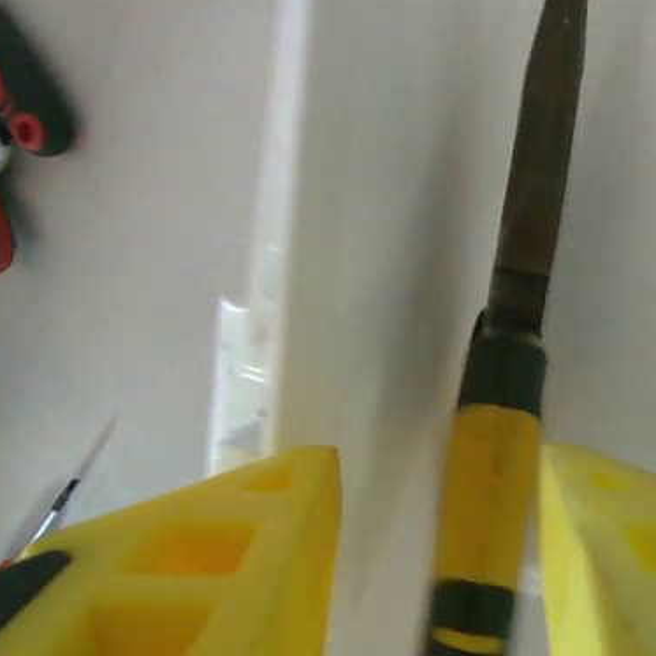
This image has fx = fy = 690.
Question: Quick one: lateral offset from the jaws to the open case at (292,76)? A rough figure will do.
Answer: left: 2 centimetres

Question: How far forward of the tool tip is the flat file at (547,129), along the tool axis? A rough figure will do.
Answer: 4 centimetres

Question: What's the remaining forward stroke to the open case at (292,76)? A rough figure will do.
Answer: 2 centimetres

